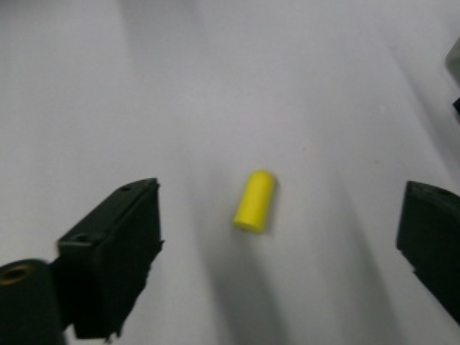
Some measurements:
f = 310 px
[request] teleop here, will the yellow earplug fit between the pads at 1 inch open?
[reply] Yes.
[request] Could you tell me how long the yellow earplug is in the real world (inches)?
[reply] 1.0 inches.
